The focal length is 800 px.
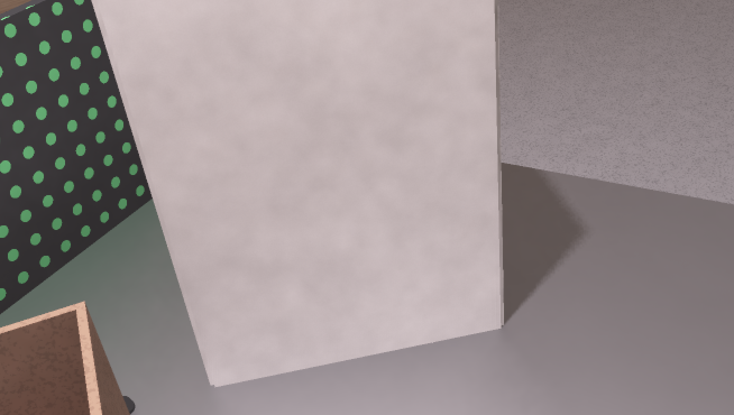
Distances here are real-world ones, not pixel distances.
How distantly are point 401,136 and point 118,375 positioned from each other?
0.362 m

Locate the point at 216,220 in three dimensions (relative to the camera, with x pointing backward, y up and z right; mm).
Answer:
(-627, -10, -119)

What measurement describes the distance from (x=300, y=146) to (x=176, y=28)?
0.127 m

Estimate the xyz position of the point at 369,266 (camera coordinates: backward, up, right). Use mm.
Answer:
(-678, -50, 2)

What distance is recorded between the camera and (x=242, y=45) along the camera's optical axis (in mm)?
555

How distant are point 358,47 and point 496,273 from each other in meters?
0.251

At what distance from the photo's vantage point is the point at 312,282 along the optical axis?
676mm

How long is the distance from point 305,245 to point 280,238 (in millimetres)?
23

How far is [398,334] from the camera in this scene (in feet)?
2.383

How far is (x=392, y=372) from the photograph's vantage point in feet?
2.336

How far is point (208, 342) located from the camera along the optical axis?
0.691 meters

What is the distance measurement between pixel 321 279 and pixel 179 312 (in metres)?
0.213

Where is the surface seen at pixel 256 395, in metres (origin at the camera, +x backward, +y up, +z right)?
(-0.707, -0.168, -0.099)

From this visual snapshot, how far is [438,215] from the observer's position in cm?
66.3

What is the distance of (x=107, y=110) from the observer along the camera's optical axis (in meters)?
1.060

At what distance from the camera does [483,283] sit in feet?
2.334

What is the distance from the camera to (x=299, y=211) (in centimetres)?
63.6

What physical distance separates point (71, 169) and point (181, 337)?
1.190 feet
